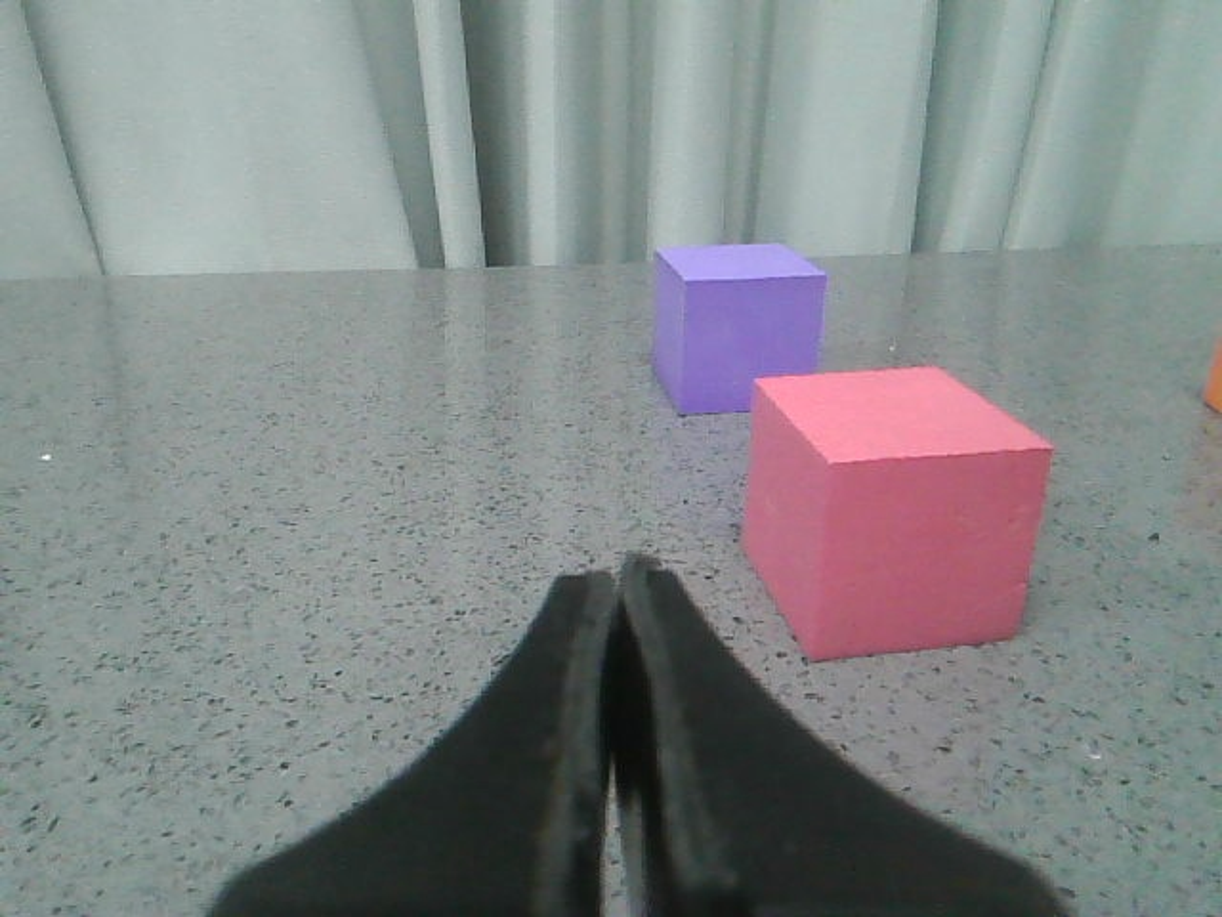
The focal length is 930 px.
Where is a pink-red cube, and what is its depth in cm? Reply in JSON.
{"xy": [898, 488], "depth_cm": 23.3}
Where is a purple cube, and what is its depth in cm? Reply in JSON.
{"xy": [736, 306], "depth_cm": 38.7}
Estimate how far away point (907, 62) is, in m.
0.624
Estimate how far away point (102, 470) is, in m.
0.352
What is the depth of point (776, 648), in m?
0.255
